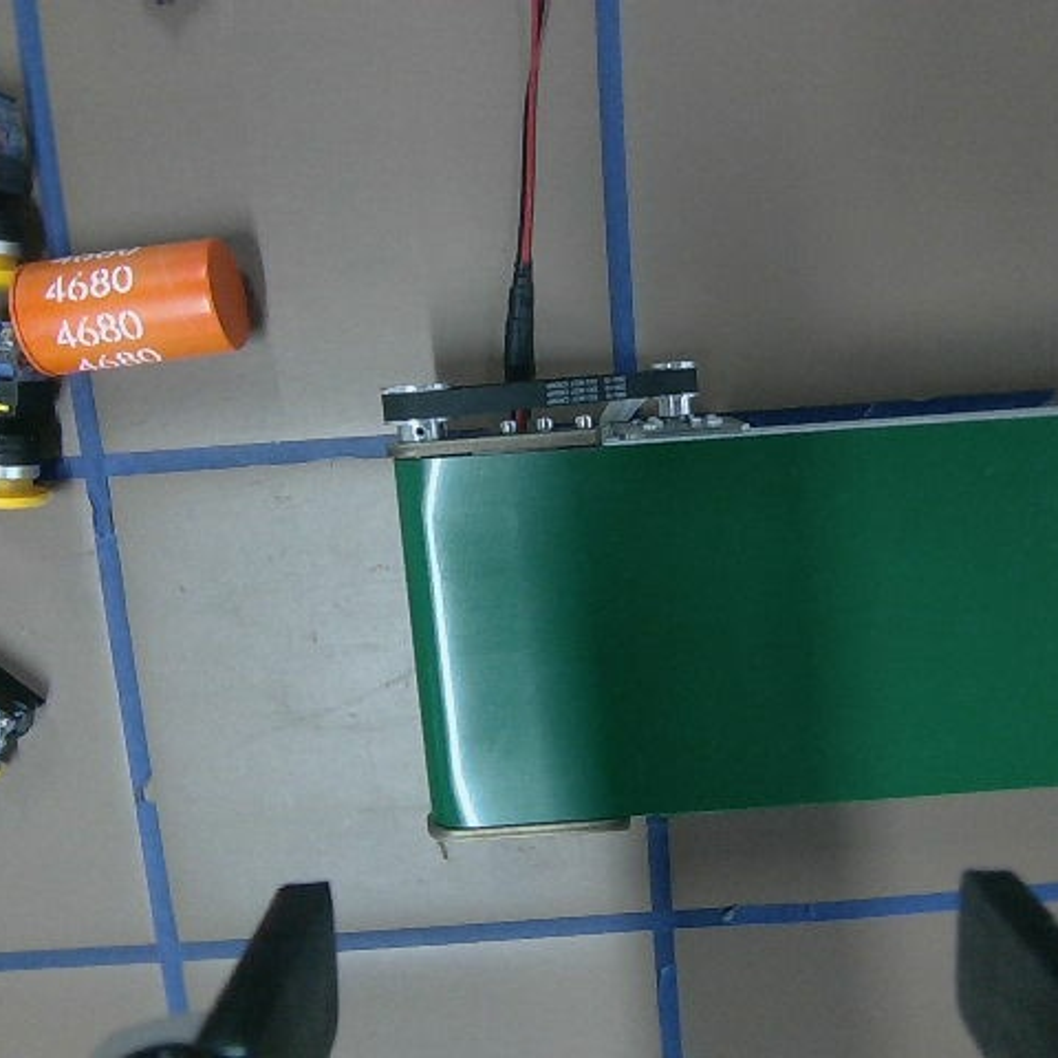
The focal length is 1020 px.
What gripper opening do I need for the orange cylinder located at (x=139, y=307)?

1.8 in

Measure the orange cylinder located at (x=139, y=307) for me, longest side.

3.5 in

